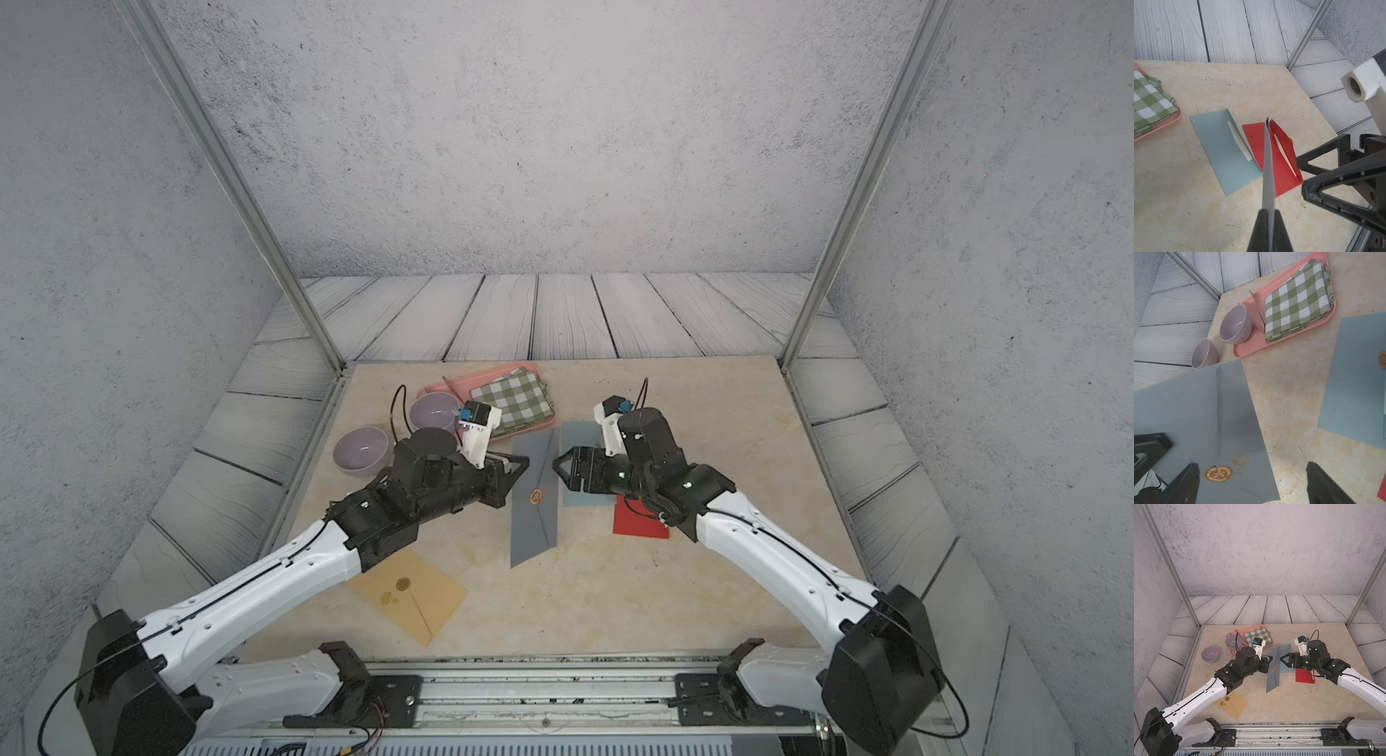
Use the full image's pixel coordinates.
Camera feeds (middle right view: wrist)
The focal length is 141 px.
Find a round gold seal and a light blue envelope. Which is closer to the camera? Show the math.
Round gold seal: pixel (1218, 473), depth ≈ 14.1 cm
Light blue envelope: pixel (1359, 382), depth ≈ 24.9 cm
Compare the depths: 14.1 < 24.9
Answer: round gold seal
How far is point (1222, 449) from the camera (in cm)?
12.3
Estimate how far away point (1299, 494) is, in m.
0.258
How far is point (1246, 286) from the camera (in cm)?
55.9
